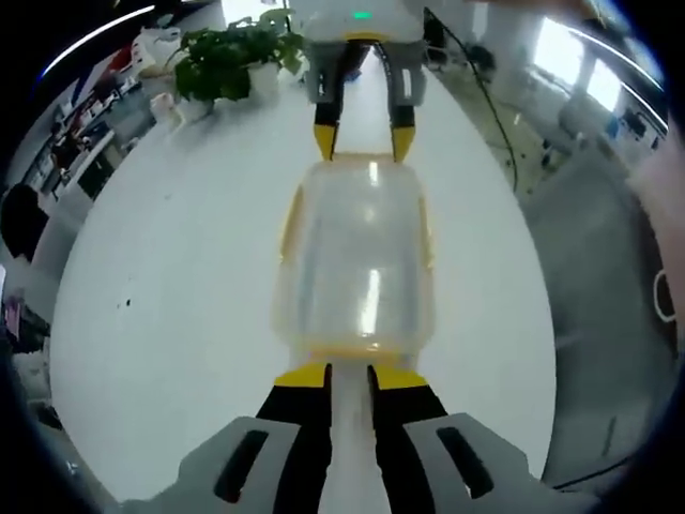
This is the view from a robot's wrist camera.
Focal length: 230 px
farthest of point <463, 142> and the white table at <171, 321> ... point <463, 142>
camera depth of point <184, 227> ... 11 inches
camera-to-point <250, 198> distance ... 11 inches
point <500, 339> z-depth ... 7 inches
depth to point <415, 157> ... 13 inches
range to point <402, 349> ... 7 inches
